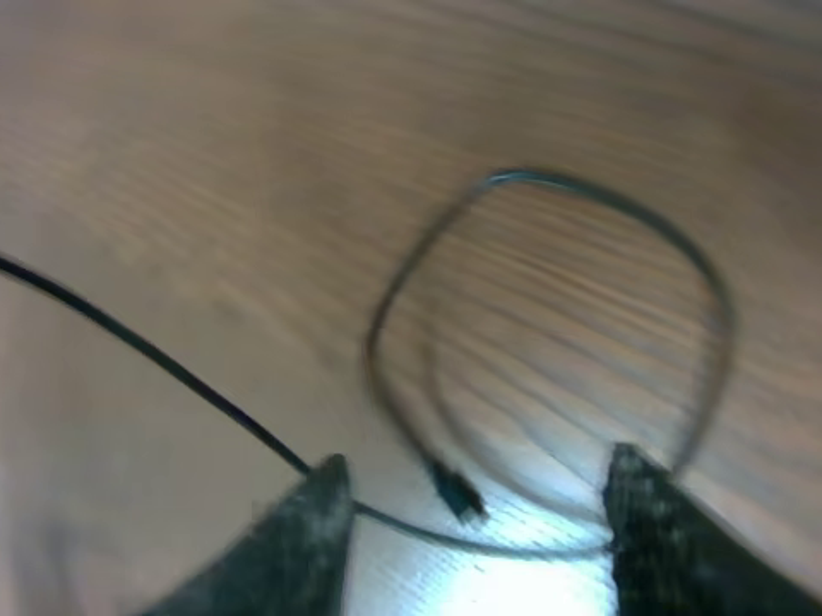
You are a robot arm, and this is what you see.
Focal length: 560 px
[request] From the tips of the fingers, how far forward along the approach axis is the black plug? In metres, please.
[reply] Approximately 0.133 metres
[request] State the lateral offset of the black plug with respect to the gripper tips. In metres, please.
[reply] Left: 0.005 metres
